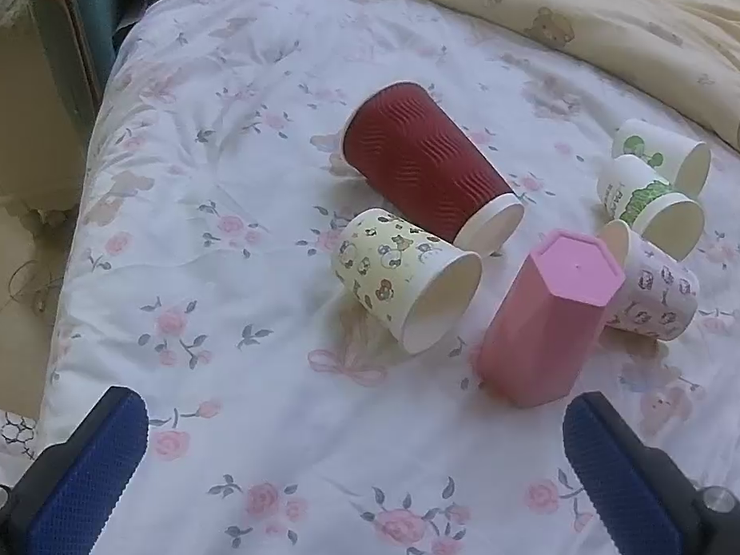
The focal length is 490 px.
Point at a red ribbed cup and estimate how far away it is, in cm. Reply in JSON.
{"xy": [427, 160], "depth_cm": 32.9}
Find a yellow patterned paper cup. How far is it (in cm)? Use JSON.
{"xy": [403, 280], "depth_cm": 26.0}
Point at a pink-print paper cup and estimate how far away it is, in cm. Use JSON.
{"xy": [655, 292], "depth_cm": 26.4}
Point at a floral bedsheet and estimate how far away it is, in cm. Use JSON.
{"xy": [352, 500], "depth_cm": 22.8}
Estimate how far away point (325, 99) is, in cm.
47.5
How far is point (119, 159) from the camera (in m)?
0.397
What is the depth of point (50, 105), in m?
0.687
